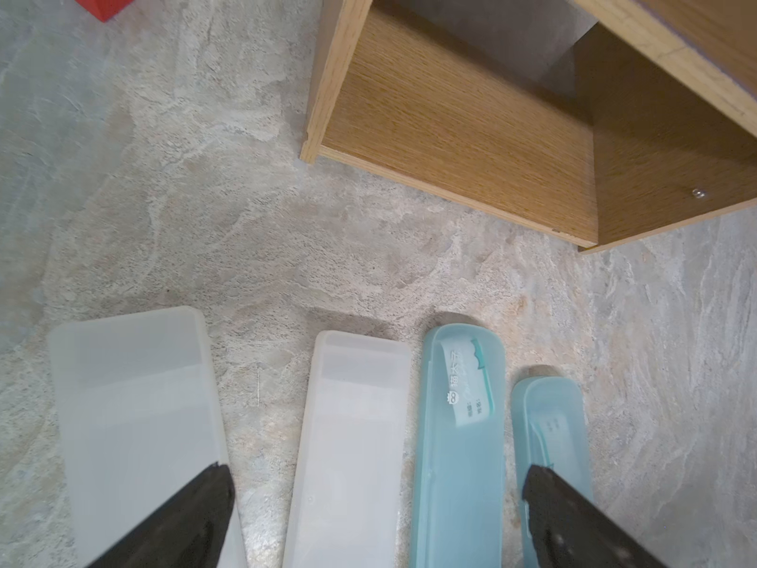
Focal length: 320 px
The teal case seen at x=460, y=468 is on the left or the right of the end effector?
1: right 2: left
1
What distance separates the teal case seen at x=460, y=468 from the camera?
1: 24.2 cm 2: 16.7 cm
1
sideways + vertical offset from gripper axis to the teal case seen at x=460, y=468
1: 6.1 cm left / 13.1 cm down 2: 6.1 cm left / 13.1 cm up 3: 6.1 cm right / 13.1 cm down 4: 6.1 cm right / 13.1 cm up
3
